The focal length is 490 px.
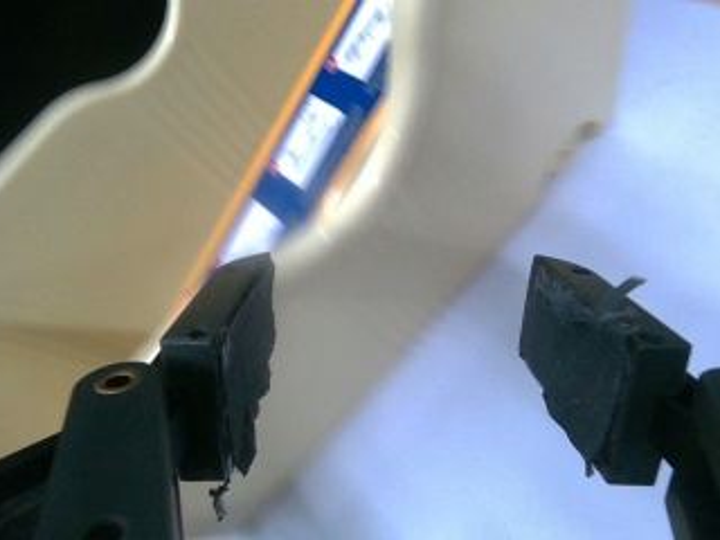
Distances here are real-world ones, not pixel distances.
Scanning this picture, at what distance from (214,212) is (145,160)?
0.184 feet

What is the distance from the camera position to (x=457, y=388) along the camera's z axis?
257 mm

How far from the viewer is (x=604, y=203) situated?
26.4cm

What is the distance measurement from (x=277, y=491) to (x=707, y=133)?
29.9cm

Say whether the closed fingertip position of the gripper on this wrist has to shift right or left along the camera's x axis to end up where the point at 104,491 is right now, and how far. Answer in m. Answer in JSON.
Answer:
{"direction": "left", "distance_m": 0.033}

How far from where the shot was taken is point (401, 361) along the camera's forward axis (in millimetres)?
275

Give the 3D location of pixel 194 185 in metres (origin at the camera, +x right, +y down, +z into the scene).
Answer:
(-0.104, -0.053, 0.306)

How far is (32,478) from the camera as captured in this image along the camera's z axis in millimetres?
63

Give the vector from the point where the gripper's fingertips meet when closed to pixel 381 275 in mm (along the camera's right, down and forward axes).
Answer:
(2, -4, 94)

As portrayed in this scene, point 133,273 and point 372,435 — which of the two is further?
point 133,273

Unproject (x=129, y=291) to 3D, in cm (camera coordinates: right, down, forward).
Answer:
(-14.6, 1.4, 30.6)

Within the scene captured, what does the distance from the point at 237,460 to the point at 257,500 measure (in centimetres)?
21.2

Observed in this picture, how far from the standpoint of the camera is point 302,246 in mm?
155

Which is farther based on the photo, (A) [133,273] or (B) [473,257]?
(A) [133,273]

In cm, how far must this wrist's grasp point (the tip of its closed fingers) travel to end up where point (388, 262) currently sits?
9.2

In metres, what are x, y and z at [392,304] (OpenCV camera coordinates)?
(0.015, 0.016, 0.231)

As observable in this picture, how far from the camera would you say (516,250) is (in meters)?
0.27

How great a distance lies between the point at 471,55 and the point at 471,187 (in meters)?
0.06

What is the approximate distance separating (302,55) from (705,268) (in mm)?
255

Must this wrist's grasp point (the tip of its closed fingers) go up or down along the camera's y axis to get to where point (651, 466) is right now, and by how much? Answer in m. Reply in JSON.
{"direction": "down", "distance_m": 0.024}

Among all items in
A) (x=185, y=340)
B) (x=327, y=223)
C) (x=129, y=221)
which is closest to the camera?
(x=185, y=340)

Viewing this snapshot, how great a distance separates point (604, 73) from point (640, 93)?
0.04 m

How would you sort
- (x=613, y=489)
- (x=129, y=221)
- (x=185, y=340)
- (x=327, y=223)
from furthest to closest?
(x=129, y=221) > (x=613, y=489) > (x=327, y=223) > (x=185, y=340)

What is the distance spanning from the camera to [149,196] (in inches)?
11.47

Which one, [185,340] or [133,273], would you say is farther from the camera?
[133,273]

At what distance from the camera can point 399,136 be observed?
15.5 centimetres

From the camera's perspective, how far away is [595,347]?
0.08 metres
